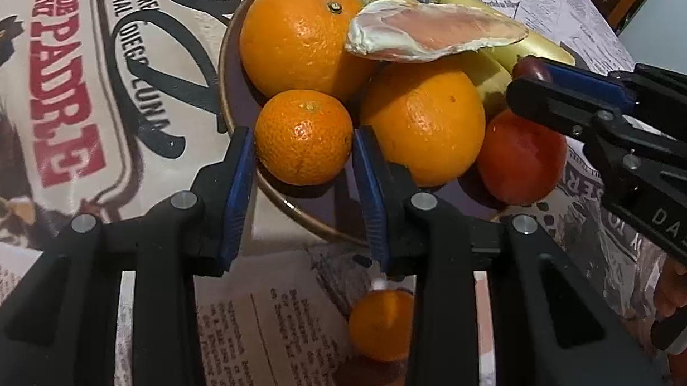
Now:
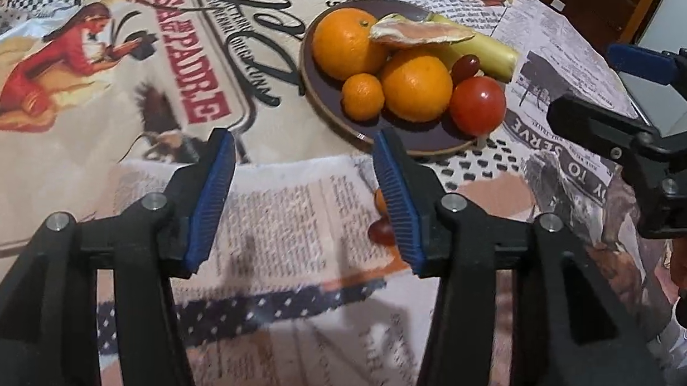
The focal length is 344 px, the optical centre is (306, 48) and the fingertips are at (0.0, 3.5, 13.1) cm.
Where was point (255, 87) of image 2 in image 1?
[144, 117]
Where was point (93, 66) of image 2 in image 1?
out of view
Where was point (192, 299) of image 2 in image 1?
out of view
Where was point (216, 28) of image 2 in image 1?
[106, 7]
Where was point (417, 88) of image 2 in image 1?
[430, 133]
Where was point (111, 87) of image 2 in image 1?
out of view
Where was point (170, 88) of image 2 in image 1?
[23, 119]
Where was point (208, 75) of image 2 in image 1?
[78, 93]
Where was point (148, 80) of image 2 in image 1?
[1, 102]
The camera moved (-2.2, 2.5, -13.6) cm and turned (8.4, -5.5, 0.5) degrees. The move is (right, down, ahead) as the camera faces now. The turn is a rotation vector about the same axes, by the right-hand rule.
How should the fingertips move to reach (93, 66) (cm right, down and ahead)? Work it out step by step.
Match in image 1: out of view, so can't triangulate
Depth ≈ 27.6 cm
Right of the camera ≈ -19.9 cm
Down from the camera ≈ 1.7 cm
From the fingertips = (right, down, depth) − fingertips = (-19.9, 1.7, 27.6) − (0.0, 3.5, 13.1) = (-19.9, -1.8, 14.5) cm
Between the fingers? no
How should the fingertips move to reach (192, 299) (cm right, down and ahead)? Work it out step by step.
Match in image 1: out of view, so can't triangulate
Depth ≈ 15.8 cm
Right of the camera ≈ -6.9 cm
Down from the camera ≈ 15.2 cm
From the fingertips = (right, down, depth) − fingertips = (-6.9, 15.2, 15.8) − (0.0, 3.5, 13.1) = (-6.9, 11.7, 2.7) cm
Between the fingers? no
